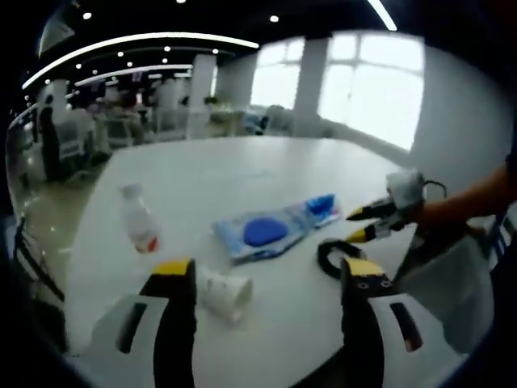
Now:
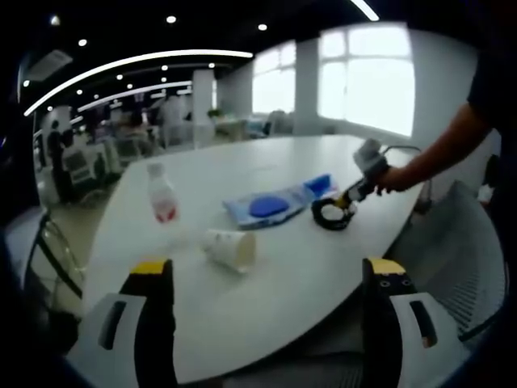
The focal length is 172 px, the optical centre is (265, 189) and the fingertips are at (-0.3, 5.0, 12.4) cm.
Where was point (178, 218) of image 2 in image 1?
[160, 248]
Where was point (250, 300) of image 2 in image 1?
[245, 350]
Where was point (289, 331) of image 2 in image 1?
[284, 379]
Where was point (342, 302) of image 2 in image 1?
[338, 353]
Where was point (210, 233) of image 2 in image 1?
[202, 275]
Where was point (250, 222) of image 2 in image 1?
[244, 254]
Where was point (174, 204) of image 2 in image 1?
[155, 234]
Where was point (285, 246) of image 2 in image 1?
[283, 288]
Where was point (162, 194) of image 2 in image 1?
[139, 223]
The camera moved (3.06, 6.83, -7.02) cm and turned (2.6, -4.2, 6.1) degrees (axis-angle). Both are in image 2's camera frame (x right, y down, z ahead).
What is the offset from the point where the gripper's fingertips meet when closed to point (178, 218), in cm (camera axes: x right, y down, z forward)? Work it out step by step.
In image 1: (160, 248)
Lens distortion: too large to triangulate
Depth ≈ 30.9 cm
Right of the camera ≈ -17.5 cm
Down from the camera ≈ 5.7 cm
From the fingertips = (right, down, depth) − fingertips = (-17.5, 5.7, 30.9) − (-0.3, 5.0, 12.4) = (-17.2, 0.7, 18.5) cm
Would the fingertips close on that exact spot? no
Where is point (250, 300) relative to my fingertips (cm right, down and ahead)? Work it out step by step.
In image 1: (245, 350)
Lens distortion: too large to triangulate
Depth ≈ 22.3 cm
Right of the camera ≈ -2.4 cm
Down from the camera ≈ 16.9 cm
From the fingertips = (right, down, depth) − fingertips = (-2.4, 16.9, 22.3) − (-0.3, 5.0, 12.4) = (-2.1, 11.9, 9.9) cm
Would the fingertips close on that exact spot? no
